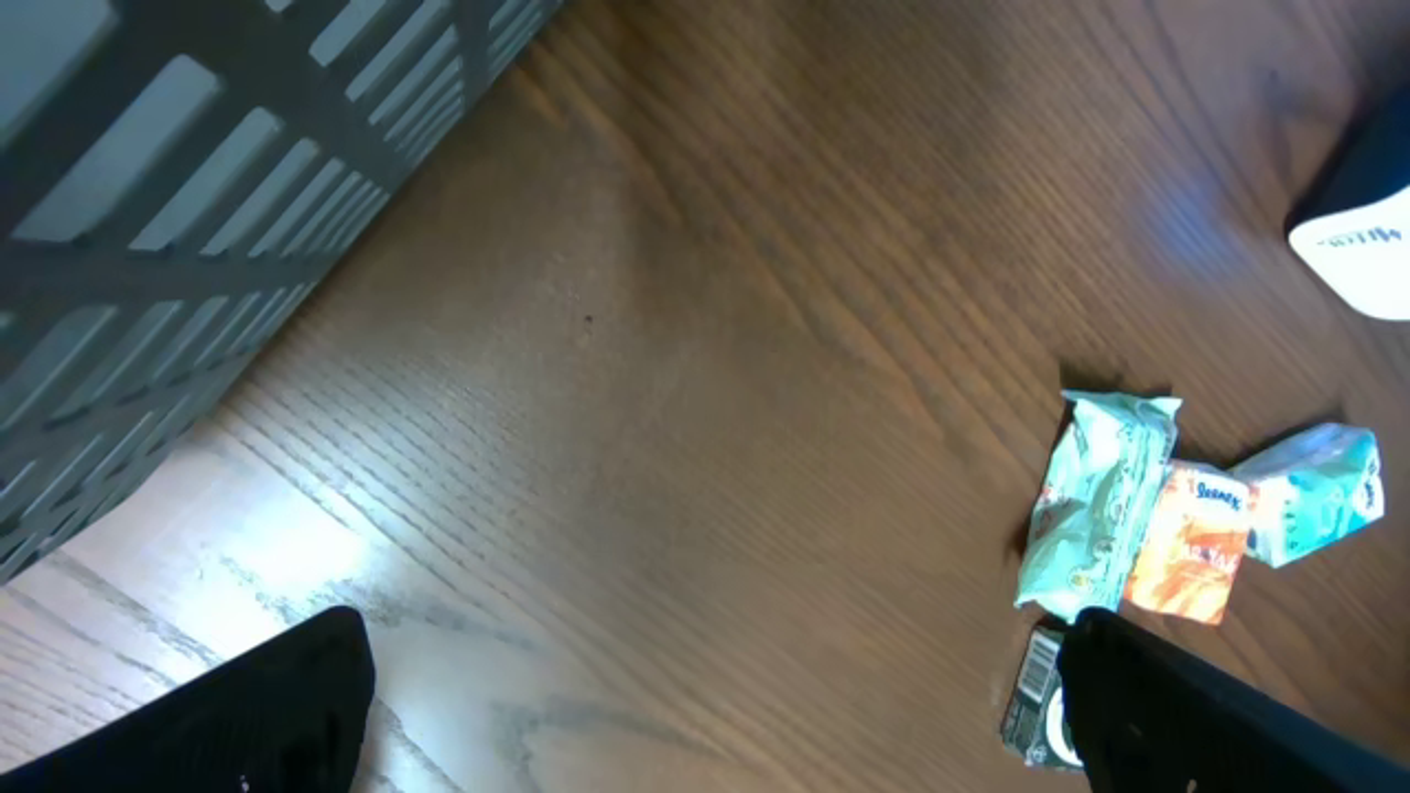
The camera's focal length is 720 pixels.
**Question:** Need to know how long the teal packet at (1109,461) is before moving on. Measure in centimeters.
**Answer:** 10.9 centimeters

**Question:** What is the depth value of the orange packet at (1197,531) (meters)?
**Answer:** 0.349 meters

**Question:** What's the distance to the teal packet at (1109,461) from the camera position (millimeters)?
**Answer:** 330 millimeters

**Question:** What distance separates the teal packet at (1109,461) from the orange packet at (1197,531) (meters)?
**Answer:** 0.068 meters

